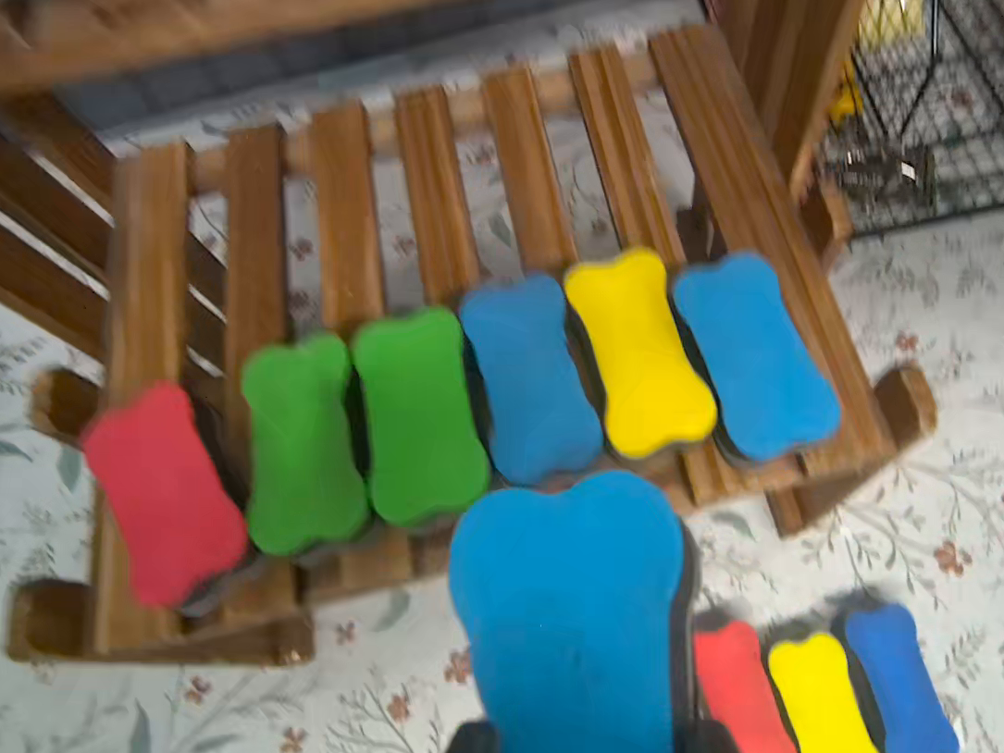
What is the Euclidean distance between the yellow eraser seen at x=662, y=411 and the blue eraser seen at x=779, y=399?
Answer: Around 40 mm.
How wide is the blue eraser seen at x=779, y=399 where the fingers would close on it?
Answer: It measures about 35 mm.
How wide is the red eraser seen at x=180, y=523, so I know how far to open the claw?
Answer: Just about 35 mm.
